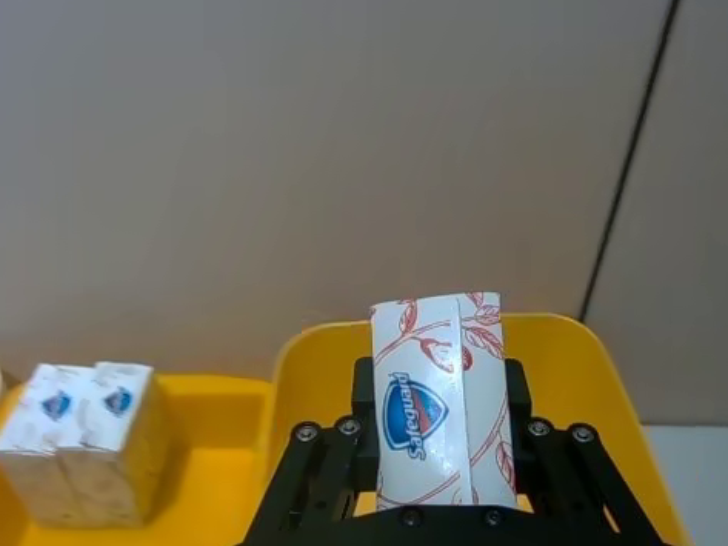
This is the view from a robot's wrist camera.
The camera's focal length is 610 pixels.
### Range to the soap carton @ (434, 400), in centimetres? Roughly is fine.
15 centimetres

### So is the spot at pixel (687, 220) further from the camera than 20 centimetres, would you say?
Yes

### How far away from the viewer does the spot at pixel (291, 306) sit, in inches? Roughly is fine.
16 inches

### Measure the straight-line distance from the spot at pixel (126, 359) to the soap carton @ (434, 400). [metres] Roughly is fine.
0.36 metres

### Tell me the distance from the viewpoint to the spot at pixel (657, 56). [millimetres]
264 millimetres

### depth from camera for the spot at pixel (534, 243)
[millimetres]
347 millimetres

